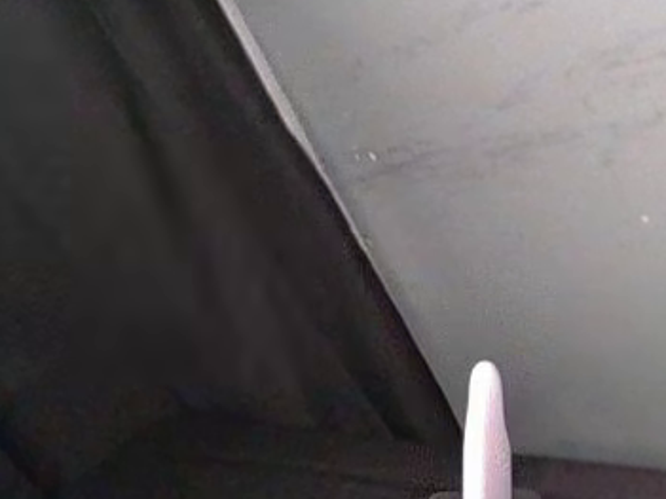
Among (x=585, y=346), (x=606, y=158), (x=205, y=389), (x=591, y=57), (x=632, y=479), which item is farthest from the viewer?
(x=205, y=389)

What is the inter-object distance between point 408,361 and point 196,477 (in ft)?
1.12

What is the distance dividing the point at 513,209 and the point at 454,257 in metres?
0.12

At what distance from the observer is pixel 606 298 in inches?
31.06

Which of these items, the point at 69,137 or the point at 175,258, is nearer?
the point at 69,137

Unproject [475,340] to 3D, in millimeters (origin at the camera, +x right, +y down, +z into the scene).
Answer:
(187, 119, 966)

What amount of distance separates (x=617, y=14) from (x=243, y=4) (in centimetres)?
47.1

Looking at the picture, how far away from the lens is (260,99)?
0.93m

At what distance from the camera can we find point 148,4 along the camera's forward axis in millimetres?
897

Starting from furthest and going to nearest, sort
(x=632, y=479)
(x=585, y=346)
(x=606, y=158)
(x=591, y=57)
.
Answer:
(x=585, y=346)
(x=606, y=158)
(x=591, y=57)
(x=632, y=479)

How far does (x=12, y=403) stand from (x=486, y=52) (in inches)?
25.50

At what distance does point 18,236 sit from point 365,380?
1.518 ft

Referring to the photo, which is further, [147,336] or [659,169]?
[147,336]

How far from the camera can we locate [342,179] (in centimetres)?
97.1

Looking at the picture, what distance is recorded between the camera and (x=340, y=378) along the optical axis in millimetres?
1038

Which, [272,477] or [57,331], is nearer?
[272,477]

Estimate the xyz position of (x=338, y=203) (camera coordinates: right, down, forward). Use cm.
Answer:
(1.0, -6.0, 98.1)

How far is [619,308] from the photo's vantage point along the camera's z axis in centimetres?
78.4

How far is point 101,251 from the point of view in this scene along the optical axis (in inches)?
36.27

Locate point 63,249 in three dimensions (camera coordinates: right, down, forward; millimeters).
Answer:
(-305, -1, 904)

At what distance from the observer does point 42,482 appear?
2.982 ft

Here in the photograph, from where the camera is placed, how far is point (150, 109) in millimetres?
920

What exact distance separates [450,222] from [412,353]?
22.3 cm
